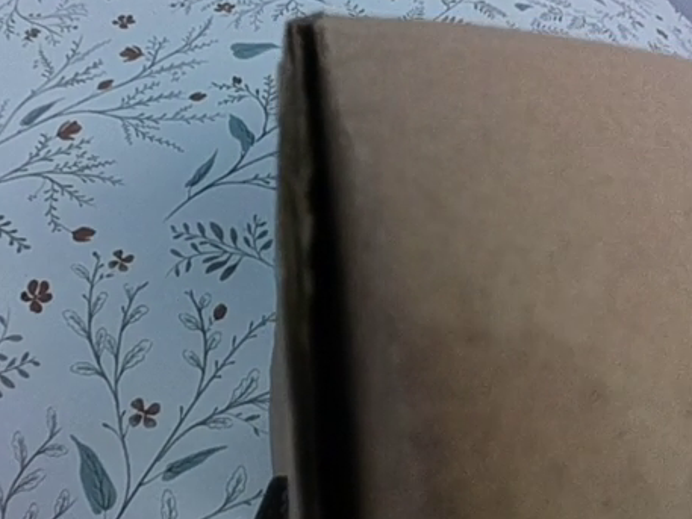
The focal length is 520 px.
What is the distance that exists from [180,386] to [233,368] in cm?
2.5

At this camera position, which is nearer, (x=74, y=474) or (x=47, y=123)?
(x=74, y=474)

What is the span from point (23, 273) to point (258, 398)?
5.15 inches

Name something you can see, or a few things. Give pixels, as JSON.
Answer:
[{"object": "cardboard", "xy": [554, 332]}]

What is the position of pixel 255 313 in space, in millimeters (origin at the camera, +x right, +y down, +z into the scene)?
(-42, 25, 234)

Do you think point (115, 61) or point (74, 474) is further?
point (115, 61)

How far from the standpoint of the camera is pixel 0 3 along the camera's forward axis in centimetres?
31.1

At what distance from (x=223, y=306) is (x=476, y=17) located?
0.31 m

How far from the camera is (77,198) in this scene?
0.24m

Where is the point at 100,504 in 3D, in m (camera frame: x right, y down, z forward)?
(-0.098, 0.102, 0.180)

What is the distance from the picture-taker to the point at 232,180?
266 mm

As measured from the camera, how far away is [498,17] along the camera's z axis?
0.39m

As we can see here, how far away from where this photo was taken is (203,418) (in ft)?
0.68

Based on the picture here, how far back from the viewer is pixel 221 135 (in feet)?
0.92

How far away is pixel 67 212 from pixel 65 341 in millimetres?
71

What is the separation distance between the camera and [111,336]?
8.46 inches

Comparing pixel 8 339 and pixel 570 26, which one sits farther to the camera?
pixel 570 26

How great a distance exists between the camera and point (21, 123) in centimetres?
26.0
